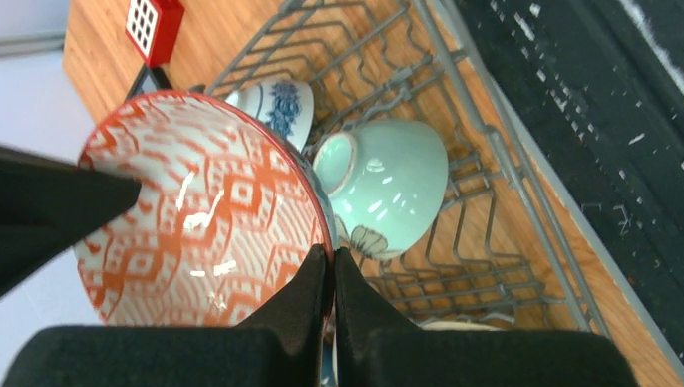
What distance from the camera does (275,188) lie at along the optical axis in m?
0.166

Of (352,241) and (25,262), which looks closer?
(25,262)

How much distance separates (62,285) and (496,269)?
705 millimetres

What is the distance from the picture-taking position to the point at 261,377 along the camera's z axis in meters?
0.033

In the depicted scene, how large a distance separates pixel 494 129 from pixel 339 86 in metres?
0.196

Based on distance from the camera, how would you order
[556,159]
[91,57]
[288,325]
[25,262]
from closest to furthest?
[288,325] < [25,262] < [556,159] < [91,57]

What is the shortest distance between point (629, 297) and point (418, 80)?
228mm

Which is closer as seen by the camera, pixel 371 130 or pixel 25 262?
pixel 25 262

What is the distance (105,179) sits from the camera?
0.556 ft

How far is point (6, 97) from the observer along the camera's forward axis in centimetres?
78.2

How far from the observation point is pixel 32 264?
15.6 cm

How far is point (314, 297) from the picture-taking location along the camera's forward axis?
0.094m

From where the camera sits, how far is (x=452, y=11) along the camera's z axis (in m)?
0.258

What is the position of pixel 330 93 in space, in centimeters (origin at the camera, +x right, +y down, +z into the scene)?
(-1.2, -9.8, 42.3)

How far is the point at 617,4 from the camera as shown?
0.255 meters

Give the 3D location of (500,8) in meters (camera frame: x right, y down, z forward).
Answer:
(0.109, -0.128, 0.299)

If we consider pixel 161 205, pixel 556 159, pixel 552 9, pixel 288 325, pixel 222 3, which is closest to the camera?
pixel 288 325

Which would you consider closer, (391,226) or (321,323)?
(321,323)

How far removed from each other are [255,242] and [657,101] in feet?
0.824

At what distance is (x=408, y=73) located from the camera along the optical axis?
1.137 feet

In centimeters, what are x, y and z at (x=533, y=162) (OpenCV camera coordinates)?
(14.4, -2.4, 32.6)

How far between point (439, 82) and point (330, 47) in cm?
11.7

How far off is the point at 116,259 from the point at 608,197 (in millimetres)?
308
